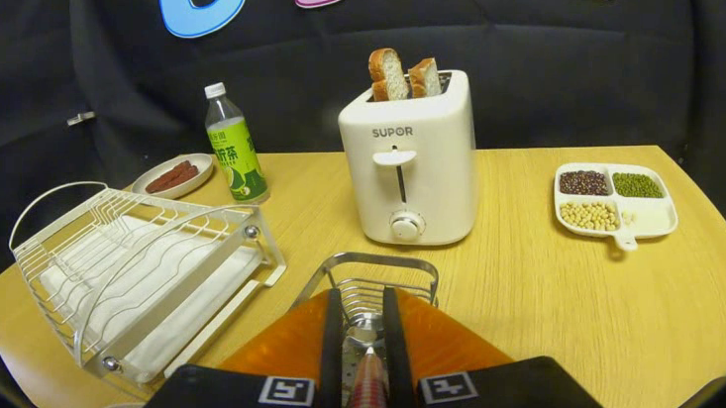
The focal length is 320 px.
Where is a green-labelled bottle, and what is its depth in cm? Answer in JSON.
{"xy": [224, 120], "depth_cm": 41.8}
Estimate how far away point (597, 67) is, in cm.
47.3
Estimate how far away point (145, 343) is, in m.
0.21
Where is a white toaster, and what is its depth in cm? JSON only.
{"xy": [409, 135], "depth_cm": 26.0}
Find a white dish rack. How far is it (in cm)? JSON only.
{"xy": [137, 268], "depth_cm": 33.5}
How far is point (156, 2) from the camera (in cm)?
62.6
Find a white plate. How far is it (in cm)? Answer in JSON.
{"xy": [137, 186], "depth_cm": 59.3}
